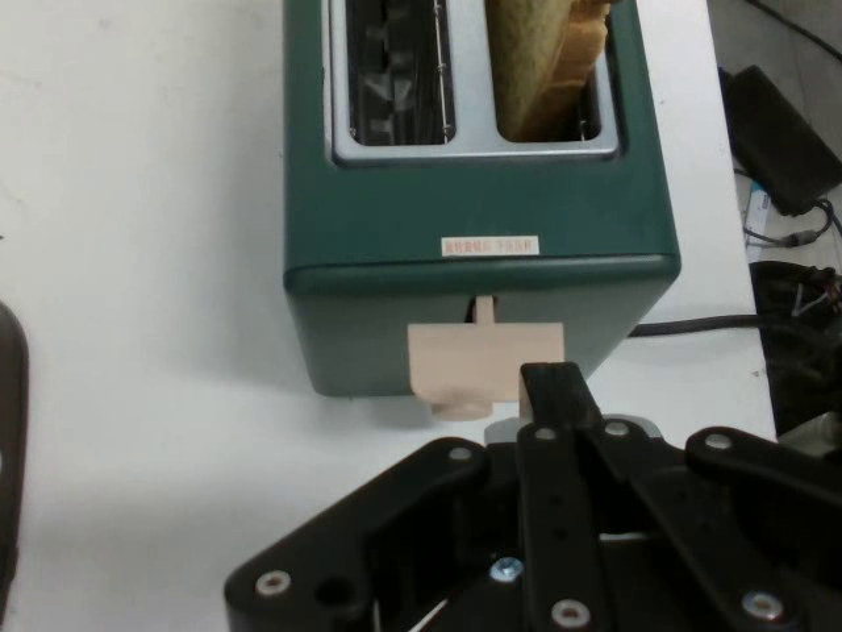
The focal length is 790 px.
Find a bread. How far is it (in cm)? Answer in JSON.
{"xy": [546, 66], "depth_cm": 26.9}
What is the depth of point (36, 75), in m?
0.437
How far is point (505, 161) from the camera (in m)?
0.254
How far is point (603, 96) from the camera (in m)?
0.264
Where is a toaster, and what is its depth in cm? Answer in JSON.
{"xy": [480, 283], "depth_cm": 24.6}
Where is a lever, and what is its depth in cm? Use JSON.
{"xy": [480, 362], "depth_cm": 24.8}
